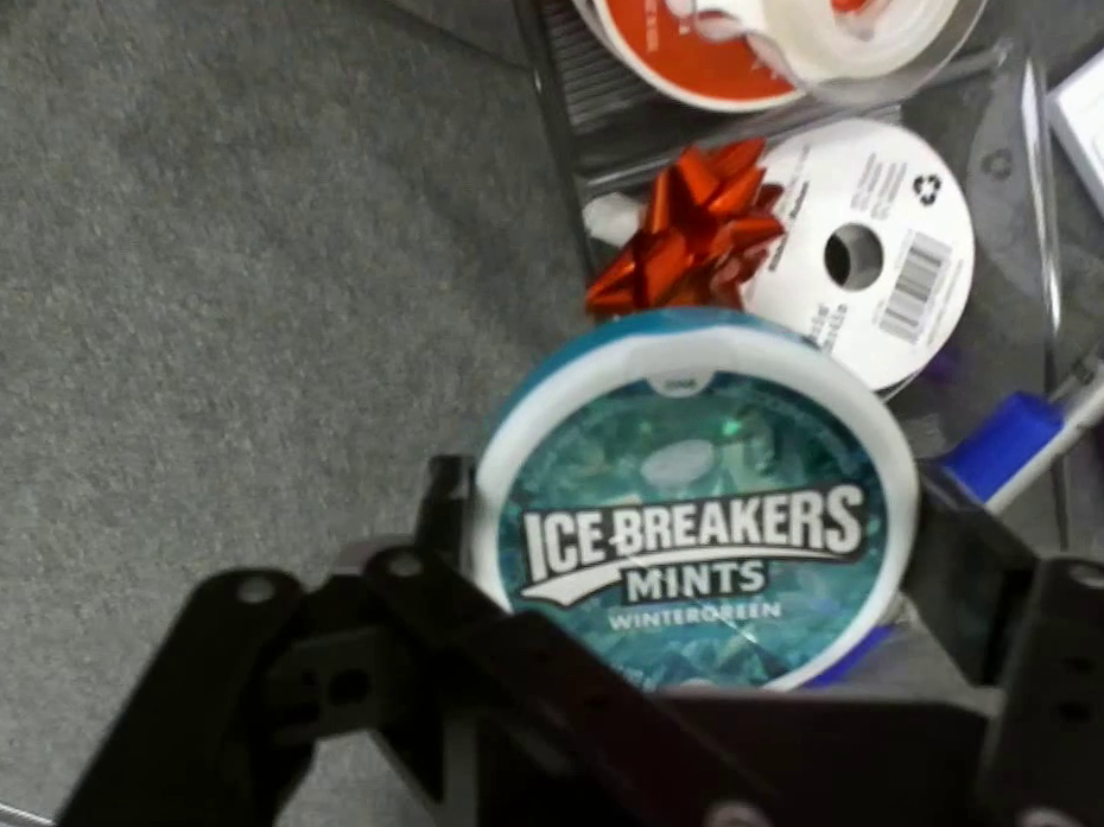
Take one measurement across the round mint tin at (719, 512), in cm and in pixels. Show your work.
True size ≈ 7.6 cm
Edges: (517, 394), (886, 609)
Apparent size = √((886 - 517)² + (609 - 394)²) = 427 px
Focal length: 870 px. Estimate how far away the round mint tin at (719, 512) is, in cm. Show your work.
Distance = focal length × true size / apparent size = 870 × 7.6 / 427 = 15.5 cm
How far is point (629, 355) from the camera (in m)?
0.139
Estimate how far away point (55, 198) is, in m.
0.271
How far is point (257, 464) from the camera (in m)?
0.307
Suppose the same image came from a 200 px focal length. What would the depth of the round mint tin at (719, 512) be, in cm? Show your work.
Distance = focal length × true size / apparent size = 200 × 7.6 / 427 = 3.6 cm
